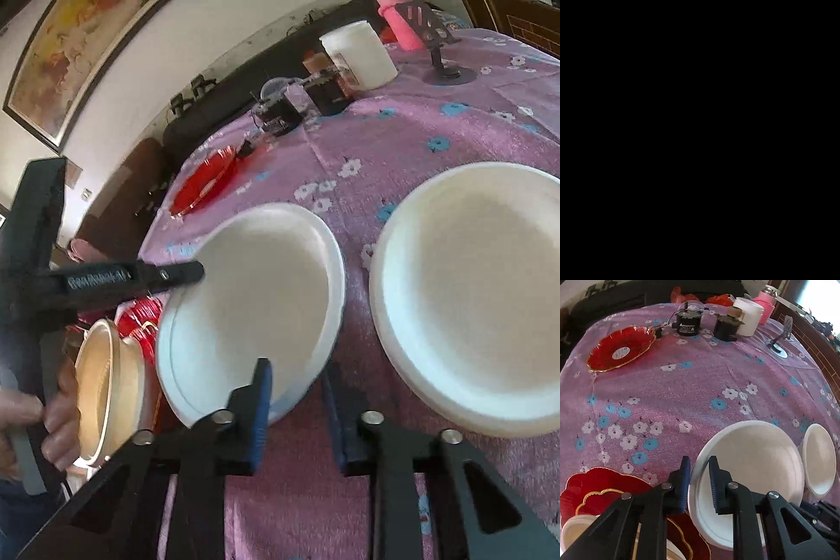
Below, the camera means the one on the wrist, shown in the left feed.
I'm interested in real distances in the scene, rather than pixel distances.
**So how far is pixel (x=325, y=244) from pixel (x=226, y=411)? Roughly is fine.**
9 cm or so.

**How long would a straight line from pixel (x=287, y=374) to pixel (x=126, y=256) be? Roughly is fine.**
Around 143 cm.

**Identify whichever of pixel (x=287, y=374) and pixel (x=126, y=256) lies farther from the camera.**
Pixel (x=126, y=256) sits farther back.

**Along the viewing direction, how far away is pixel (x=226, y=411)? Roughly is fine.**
Close to 8 cm.

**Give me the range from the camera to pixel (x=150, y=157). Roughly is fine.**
153 cm.

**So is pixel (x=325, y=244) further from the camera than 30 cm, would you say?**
No

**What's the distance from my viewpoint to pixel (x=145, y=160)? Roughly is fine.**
Roughly 148 cm.

